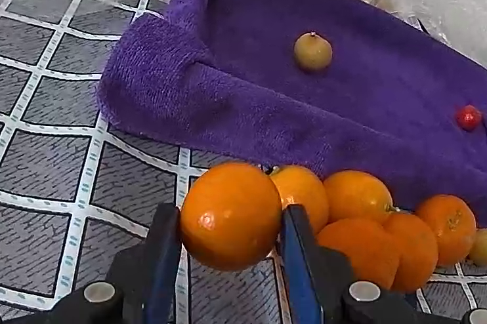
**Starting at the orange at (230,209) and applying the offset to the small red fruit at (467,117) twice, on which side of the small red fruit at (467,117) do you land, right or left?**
right

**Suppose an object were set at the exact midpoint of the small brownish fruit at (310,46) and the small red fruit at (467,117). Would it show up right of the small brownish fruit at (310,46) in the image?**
yes

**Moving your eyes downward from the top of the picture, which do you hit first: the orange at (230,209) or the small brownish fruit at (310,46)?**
the small brownish fruit

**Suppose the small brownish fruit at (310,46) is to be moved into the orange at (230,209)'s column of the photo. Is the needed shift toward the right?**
no

